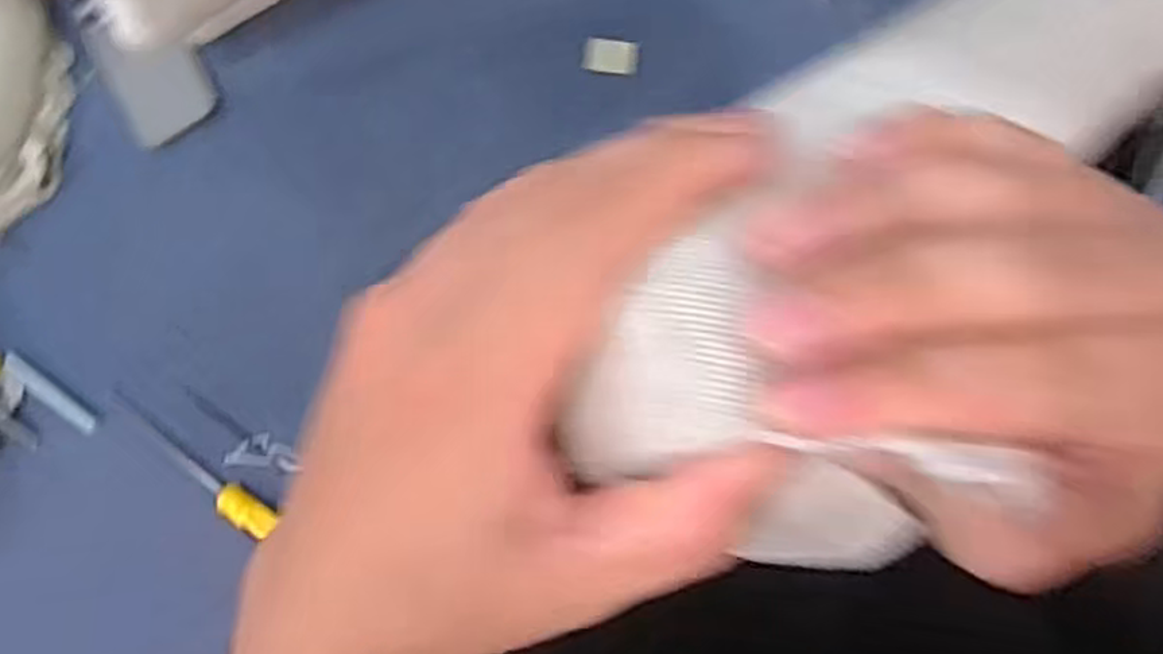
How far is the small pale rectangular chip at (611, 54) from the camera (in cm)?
74.0
